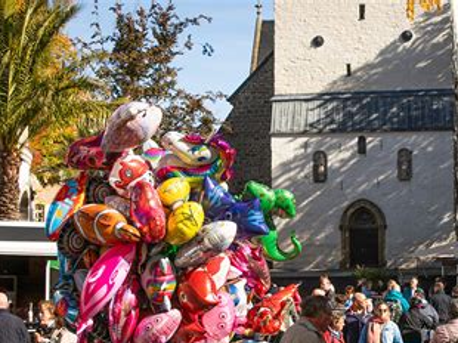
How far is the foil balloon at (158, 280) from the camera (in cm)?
951.6
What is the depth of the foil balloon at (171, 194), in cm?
982.8
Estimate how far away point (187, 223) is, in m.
9.594
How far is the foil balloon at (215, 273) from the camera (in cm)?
982.8
